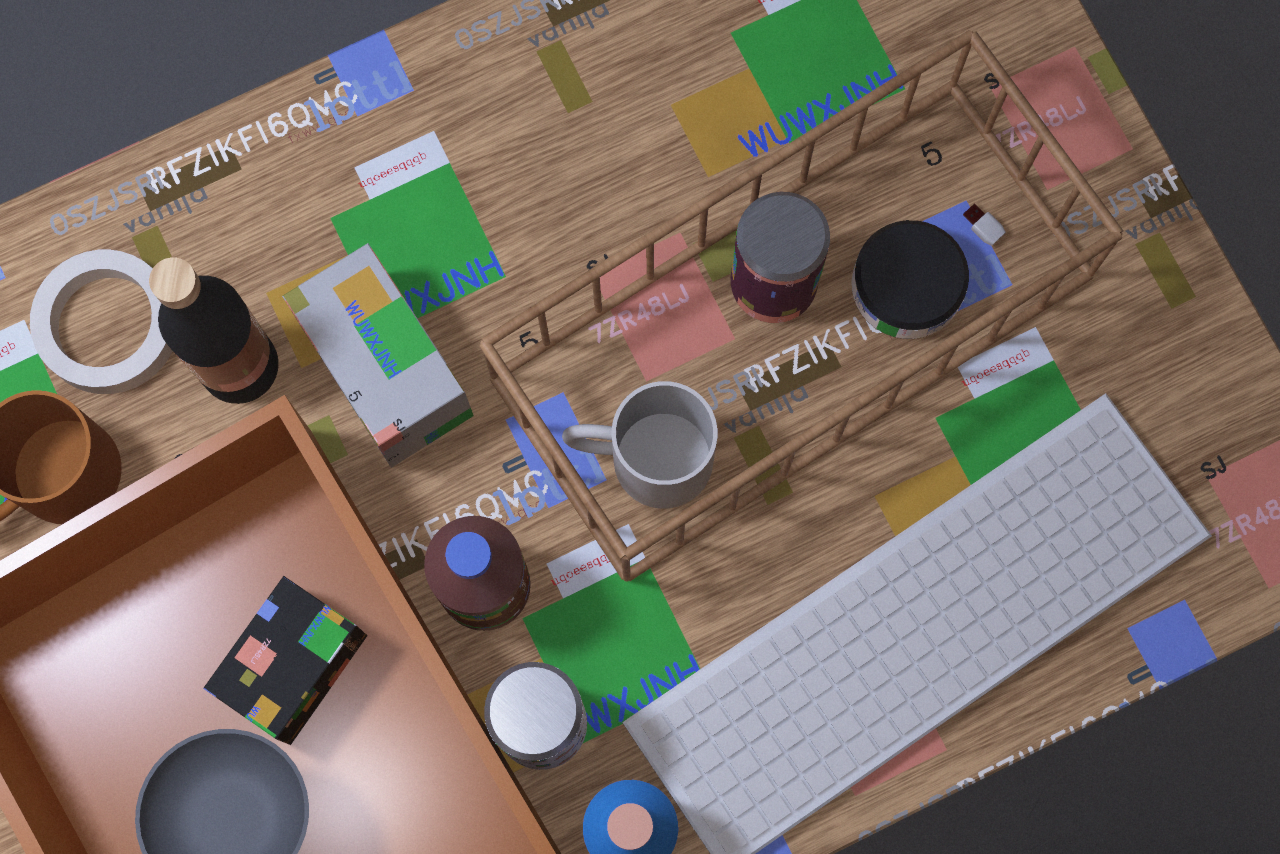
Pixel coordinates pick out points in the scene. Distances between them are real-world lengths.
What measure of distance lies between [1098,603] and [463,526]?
0.467 meters

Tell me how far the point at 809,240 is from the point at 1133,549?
332 mm

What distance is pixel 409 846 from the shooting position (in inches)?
60.34

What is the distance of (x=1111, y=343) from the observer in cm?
161.2

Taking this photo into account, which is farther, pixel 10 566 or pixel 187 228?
pixel 187 228

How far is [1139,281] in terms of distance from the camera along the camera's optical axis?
5.323 feet

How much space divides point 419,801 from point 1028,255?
0.612 meters

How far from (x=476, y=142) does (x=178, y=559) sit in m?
0.389

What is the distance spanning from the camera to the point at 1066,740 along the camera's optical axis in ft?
7.235

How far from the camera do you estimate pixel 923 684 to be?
5.058 feet

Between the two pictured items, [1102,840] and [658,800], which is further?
[1102,840]

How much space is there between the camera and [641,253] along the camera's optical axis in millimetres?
1628

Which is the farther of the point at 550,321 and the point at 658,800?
the point at 550,321

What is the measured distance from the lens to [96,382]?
5.197ft

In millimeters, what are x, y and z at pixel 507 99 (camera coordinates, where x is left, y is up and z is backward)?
(103, 253, -1655)

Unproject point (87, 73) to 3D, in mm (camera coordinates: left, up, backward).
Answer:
(611, 391, -2363)

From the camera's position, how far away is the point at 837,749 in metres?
1.535
